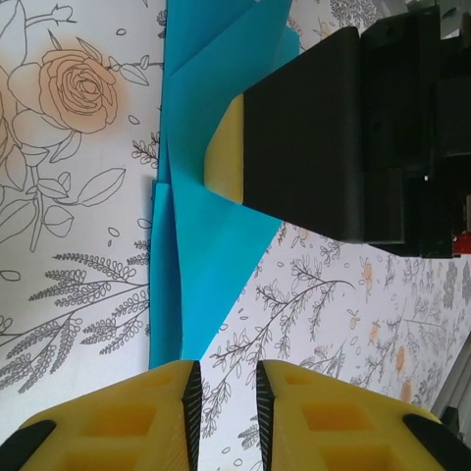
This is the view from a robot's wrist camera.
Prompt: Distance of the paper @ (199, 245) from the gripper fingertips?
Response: 7.0 centimetres

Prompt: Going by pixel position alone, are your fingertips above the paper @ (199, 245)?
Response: no

